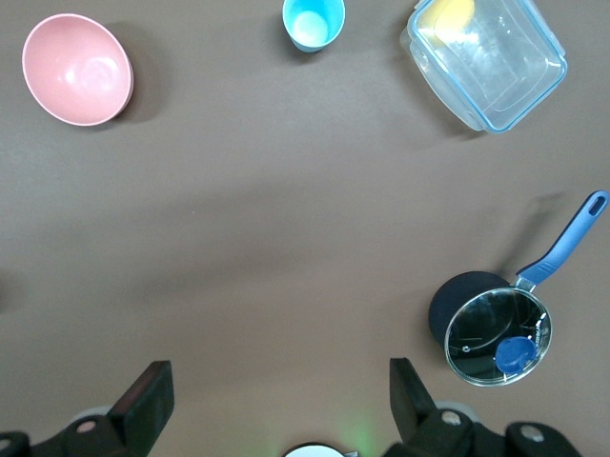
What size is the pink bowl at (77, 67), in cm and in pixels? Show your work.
Real span ≈ 13.4 cm
Opposite edges: (41, 105), (112, 34)
Span in the image = sqrt((112 - 41)^2 + (105 - 34)^2) = 100 px
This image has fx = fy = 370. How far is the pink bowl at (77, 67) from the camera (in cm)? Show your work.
Depth = focal length * real span / span in the image = 370 * 13.4 / 100 = 49.6 cm
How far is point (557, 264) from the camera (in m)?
0.54
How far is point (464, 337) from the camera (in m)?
0.61
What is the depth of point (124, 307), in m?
0.62
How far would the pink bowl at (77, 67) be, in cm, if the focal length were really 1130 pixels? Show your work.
Depth = focal length * real span / span in the image = 1130 * 13.4 / 100 = 151.4 cm
